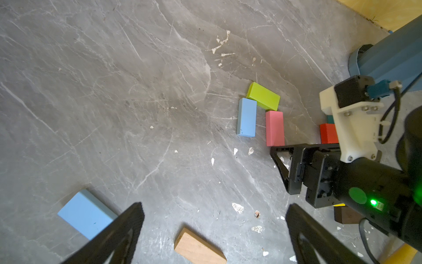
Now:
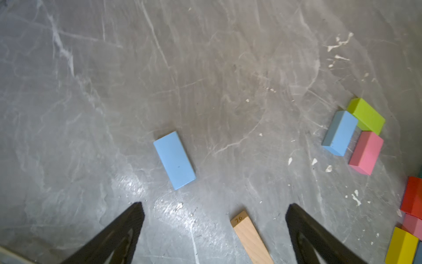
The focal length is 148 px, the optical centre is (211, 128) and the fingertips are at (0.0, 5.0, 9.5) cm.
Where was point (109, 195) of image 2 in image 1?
out of view
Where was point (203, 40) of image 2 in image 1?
[85, 91]
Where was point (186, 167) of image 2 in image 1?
[103, 219]
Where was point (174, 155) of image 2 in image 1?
[86, 214]
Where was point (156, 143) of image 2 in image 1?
[61, 213]
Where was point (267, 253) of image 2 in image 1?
[218, 254]
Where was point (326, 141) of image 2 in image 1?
[238, 130]
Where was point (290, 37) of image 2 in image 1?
[174, 55]
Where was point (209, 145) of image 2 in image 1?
[126, 185]
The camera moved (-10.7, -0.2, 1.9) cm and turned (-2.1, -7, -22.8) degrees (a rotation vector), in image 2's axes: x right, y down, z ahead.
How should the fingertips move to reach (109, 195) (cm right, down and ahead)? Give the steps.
In image 1: out of view, so can't triangulate
Depth by eye ~ 17.6 cm
Right of the camera ~ -12.3 cm
Down from the camera ~ 7.5 cm
From the fingertips = (right, down, depth) - fingertips = (-12.3, 7.5, 17.6) - (0.0, 5.0, 9.5) = (-12.3, 2.5, 8.1) cm
Between the fingers? no
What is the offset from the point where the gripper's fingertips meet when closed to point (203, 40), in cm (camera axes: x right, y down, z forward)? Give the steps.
In image 1: (85, 91)
Lens distortion: small
Without the rotation = (85, 91) rotated by (2.1, 7, 22.8) degrees = (134, 49)
Disparity in x = 134 - 203 = -69 px
Pixels from centre = 134 - 211 = -77 px
Depth = (focal length * move right - pixels from centre * move ahead) / disparity = (148 * (-10.7) - (-77) * 1.9) / (-69) = (-1583.6 - (-146.3)) / (-69) = -1437.3 / (-69) = 20.8 cm
Right of the camera ~ -1.1 cm
Down from the camera ~ -11.6 cm
From the fingertips = (right, down, depth) - fingertips = (-1.1, -11.6, 20.8) - (0.0, 5.0, 9.5) = (-1.1, -16.6, 11.3) cm
Between the fingers? no
